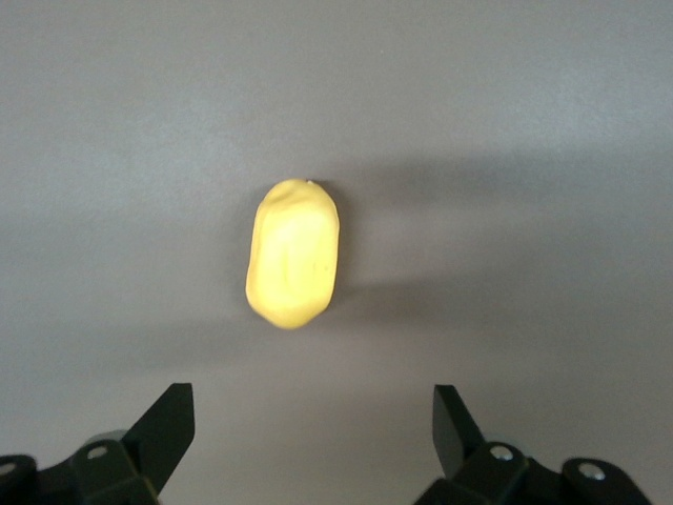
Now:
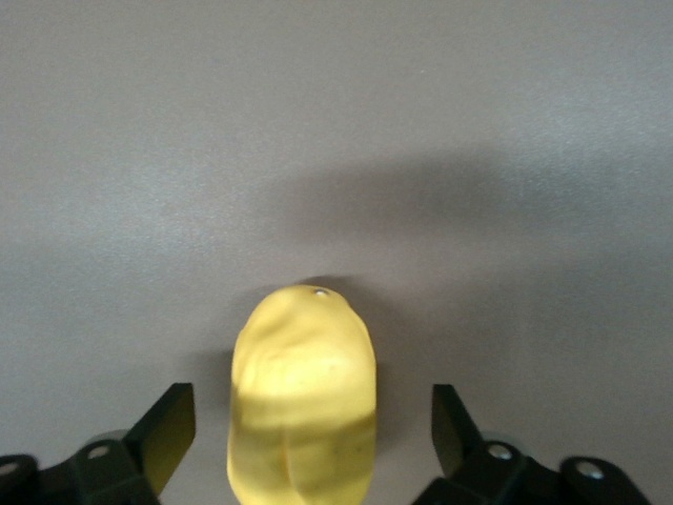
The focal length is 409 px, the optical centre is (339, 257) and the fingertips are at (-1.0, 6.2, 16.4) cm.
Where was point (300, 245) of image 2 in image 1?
[297, 159]
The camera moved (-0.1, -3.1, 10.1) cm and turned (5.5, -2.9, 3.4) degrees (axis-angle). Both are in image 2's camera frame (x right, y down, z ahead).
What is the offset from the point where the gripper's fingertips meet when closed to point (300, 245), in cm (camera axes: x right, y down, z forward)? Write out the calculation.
Same point in image 1: (297, 159)
Lens distortion: small
With the camera's turn undone = (297, 159) rotated by (-5.5, 2.9, -3.4) degrees = (314, 202)
Disparity in y = 202 - 245 = -43 px
Pixels from centre = 202 - 257 = -55 px
Depth = (focal length * move down - pixels from centre * move ahead) / disparity = (409 * (-3.1) - (-55) * 10.1) / (-43) = (-1267.9 - (-555.5)) / (-43) = -712.4 / (-43) = 16.6 cm
Right of the camera = (x - centre x) * depth / focal length = (300 - 339) * 16.6 / 409 = -1.6 cm
Down from the camera = (y - centre y) * depth / focal length = (245 - 257) * 16.6 / 409 = -0.5 cm
Offset = (right, down, depth) - fingertips = (-1.6, -0.5, 16.6) - (-1.0, 6.2, 16.4) = (-0.6, -6.7, 0.2) cm
Between the fingers? no
